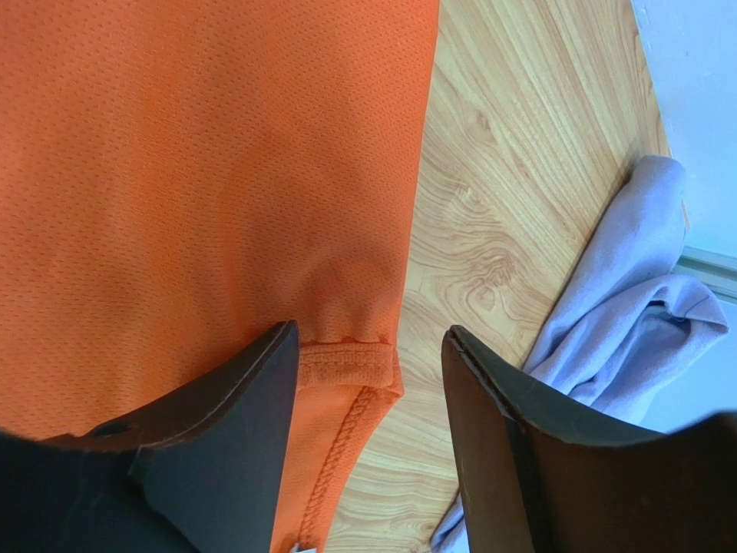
Of the pair the spot at pixel (x=316, y=475) and the spot at pixel (x=733, y=53), the one farther out is the spot at pixel (x=733, y=53).
From the lens, the spot at pixel (x=652, y=414) is about 43.9 cm away.
The picture puts the spot at pixel (x=470, y=316) at a depth of 22.3 cm.
The spot at pixel (x=233, y=503) lies at roughly 8.4 cm from the camera.
